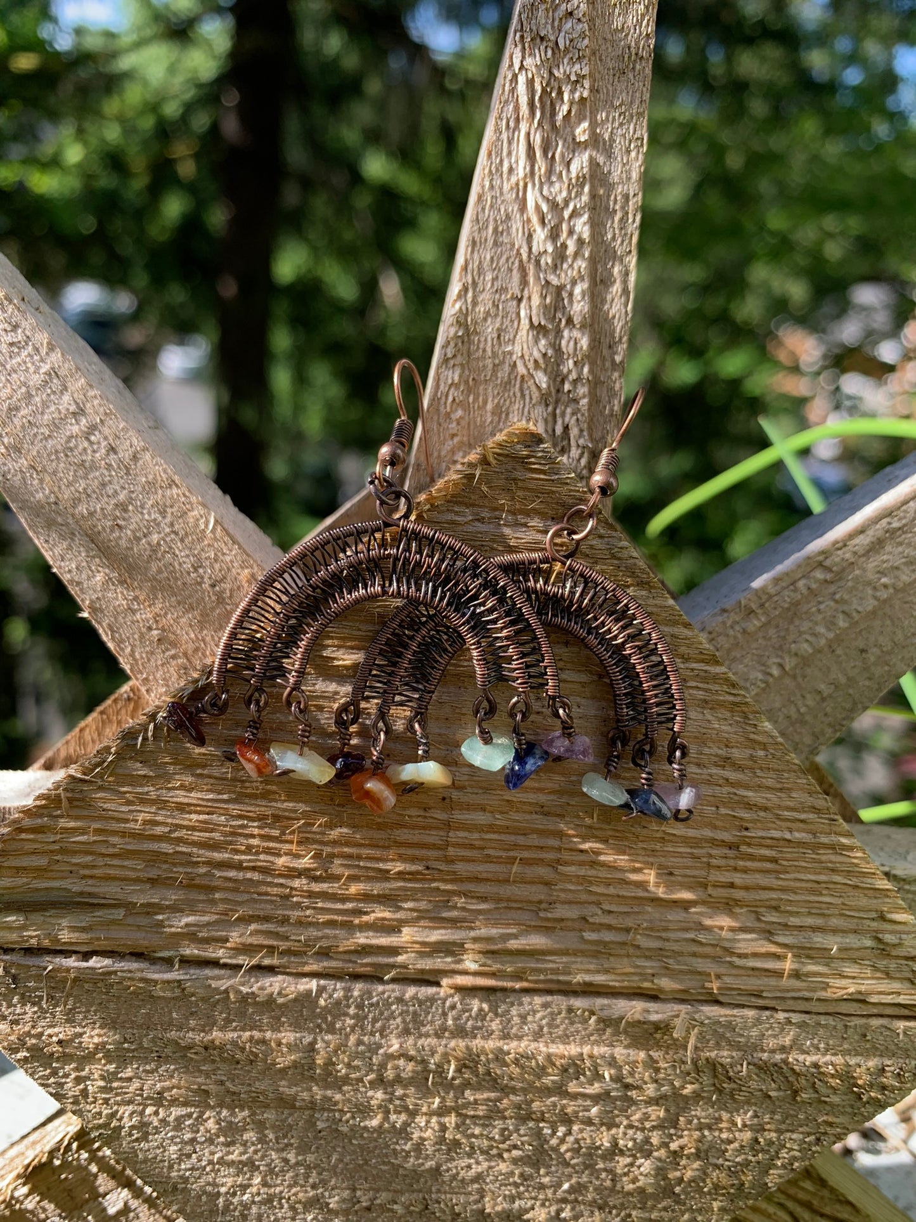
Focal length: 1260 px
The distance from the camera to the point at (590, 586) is 18.0 cm.
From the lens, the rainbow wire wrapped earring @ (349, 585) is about 17.9 cm away.
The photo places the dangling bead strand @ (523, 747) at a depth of 18.0 cm.
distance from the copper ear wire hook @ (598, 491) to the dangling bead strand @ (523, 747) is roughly 3.8 cm
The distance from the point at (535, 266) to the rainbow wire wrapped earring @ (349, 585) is 5.6 cm.
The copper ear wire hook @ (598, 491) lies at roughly 18.3 cm from the camera.
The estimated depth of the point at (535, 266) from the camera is 18.9 cm.
